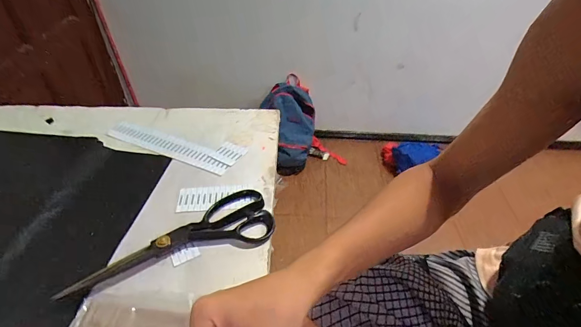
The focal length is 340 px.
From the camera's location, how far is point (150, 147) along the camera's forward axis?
535mm

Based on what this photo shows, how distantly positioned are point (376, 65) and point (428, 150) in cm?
79.7

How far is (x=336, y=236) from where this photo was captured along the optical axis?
0.312 meters

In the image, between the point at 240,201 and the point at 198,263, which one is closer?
the point at 198,263

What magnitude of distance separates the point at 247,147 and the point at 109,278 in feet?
0.854

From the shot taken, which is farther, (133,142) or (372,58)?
(372,58)

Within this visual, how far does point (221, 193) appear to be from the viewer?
1.529 ft

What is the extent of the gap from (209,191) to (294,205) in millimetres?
1090

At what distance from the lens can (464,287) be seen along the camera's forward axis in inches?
16.31

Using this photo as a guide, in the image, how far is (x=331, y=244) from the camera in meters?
0.302

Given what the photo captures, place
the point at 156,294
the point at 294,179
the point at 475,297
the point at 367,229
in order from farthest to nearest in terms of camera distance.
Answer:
the point at 294,179
the point at 475,297
the point at 156,294
the point at 367,229

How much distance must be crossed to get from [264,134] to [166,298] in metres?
0.293

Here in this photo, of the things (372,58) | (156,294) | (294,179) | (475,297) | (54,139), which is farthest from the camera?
(294,179)

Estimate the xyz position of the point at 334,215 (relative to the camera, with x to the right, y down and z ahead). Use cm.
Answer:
(20.3, 24.1, 157.0)

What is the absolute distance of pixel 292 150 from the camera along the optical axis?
162.5cm

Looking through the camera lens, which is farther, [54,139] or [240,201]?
[54,139]

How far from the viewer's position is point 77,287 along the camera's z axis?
35.2cm

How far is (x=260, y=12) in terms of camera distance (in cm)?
48.3

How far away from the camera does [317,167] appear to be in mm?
1720

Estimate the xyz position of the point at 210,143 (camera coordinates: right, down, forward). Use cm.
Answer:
(-13.1, -3.2, 55.2)

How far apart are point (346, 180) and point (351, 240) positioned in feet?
4.578

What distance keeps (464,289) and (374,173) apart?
1.310 meters

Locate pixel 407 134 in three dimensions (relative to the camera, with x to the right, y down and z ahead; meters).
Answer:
(0.634, -0.158, 1.828)
